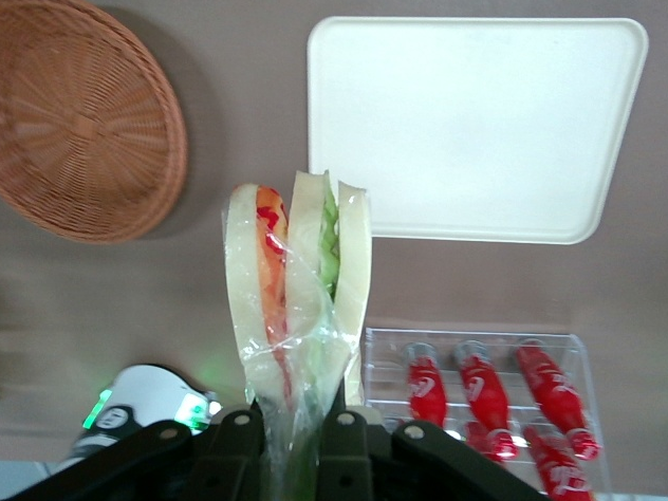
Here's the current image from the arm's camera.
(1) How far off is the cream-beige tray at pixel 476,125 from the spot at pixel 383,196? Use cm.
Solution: 14.4 centimeters
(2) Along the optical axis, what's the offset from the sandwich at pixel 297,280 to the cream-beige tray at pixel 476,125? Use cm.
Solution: 36.3 centimeters
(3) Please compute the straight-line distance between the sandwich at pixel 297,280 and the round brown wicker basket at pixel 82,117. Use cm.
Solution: 53.0 centimeters
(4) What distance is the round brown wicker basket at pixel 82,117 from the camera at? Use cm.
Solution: 53.0 centimeters
